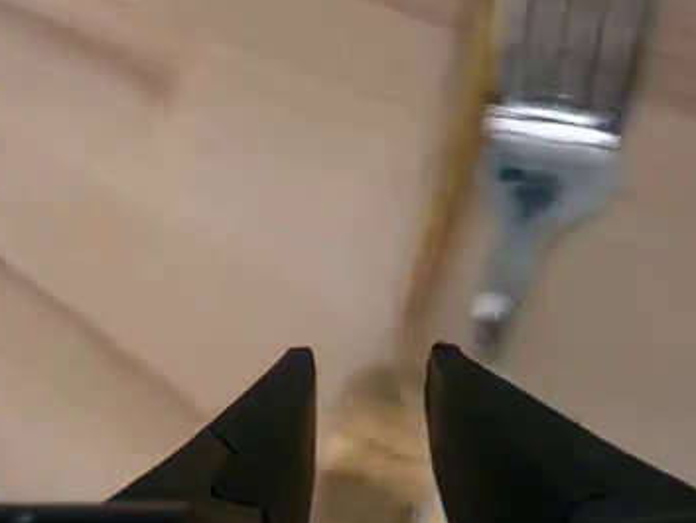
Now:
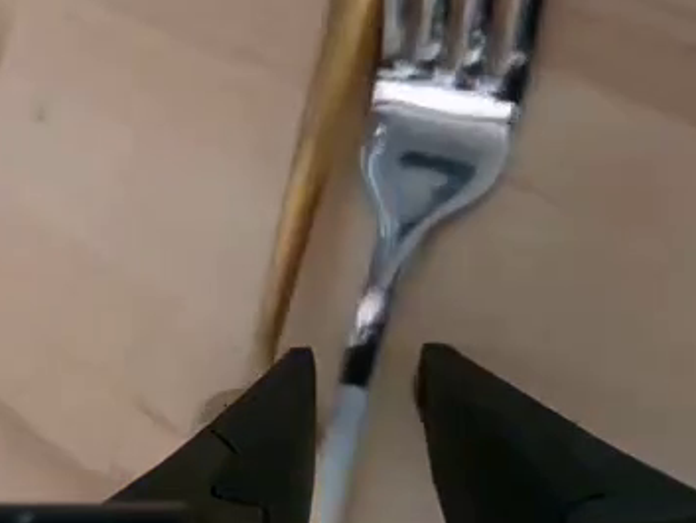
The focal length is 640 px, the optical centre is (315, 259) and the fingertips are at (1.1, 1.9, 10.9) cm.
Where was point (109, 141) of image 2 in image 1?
[266, 169]
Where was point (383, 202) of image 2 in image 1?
[503, 214]
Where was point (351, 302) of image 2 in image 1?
[476, 296]
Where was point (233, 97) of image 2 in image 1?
[373, 131]
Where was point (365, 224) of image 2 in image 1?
[490, 231]
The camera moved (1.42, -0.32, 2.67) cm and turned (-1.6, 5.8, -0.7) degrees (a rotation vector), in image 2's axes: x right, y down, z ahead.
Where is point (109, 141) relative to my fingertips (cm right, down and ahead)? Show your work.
Same point in image 1: (266, 169)
Lens distortion: small
Corrected for the turn = (266, 169) rotated by (1.6, -5.8, 0.7) degrees = (201, 148)
Disparity in x = 201 - 109 = 92 px
Pixels from centre = 201 - 315 = -114 px
Depth = (focal length * move right - pixels from centre * move ahead) / disparity = (640 * 1.42 - (-114) * 2.67) / 92 = (908.8 - (-304.38)) / 92 = 1213.18 / 92 = 13.2 cm
Right of the camera = (x - centre x) * depth / focal length = (109 - 315) * 13.2 / 640 = -4.2 cm
Down from the camera = (y - centre y) * depth / focal length = (141 - 259) * 13.2 / 640 = -2.4 cm
Offset = (right, down, depth) - fingertips = (-4.2, -2.4, 13.2) - (1.1, 1.9, 10.9) = (-5.3, -4.3, 2.3) cm
Would the fingertips close on that exact spot? no
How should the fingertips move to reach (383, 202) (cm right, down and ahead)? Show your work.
Same point in image 1: (503, 214)
Lens distortion: small
Corrected for the turn = (503, 214) rotated by (1.6, -5.8, 0.7) degrees = (435, 199)
Disparity in x = 435 - 383 = 52 px
Pixels from centre = 435 - 315 = 120 px
Depth = (focal length * move right - pixels from centre * move ahead) / disparity = (640 * 1.42 - 120 * 2.67) / 52 = (908.8 - 320.4) / 52 = 588.4 / 52 = 11.3 cm
Right of the camera = (x - centre x) * depth / focal length = (383 - 315) * 11.3 / 640 = 1.2 cm
Down from the camera = (y - centre y) * depth / focal length = (202 - 259) * 11.3 / 640 = -1.0 cm
Offset = (right, down, depth) - fingertips = (1.2, -1.0, 11.3) - (1.1, 1.9, 10.9) = (0.1, -2.9, 0.4) cm
Would the fingertips close on that exact spot? no
